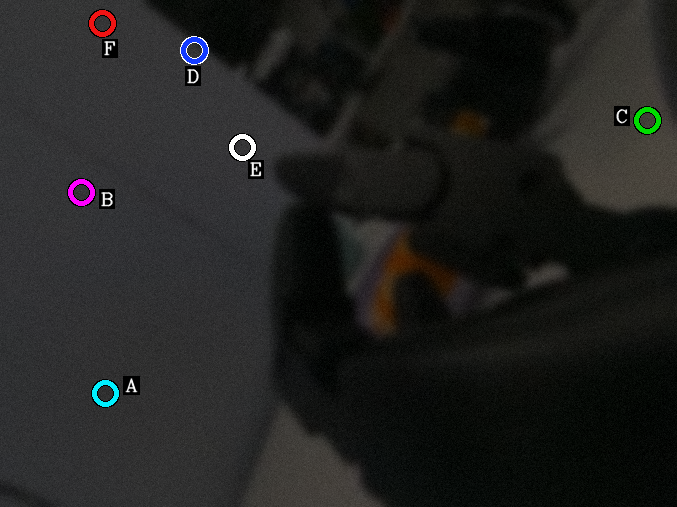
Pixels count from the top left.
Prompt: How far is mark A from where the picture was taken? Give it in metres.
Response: 0.495 m

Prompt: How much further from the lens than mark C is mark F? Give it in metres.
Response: 0.480 m

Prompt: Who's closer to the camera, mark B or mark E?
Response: mark B

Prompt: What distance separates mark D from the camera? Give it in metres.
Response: 0.844 m

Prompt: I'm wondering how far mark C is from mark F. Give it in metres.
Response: 0.844 m

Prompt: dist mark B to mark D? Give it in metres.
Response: 0.425 m

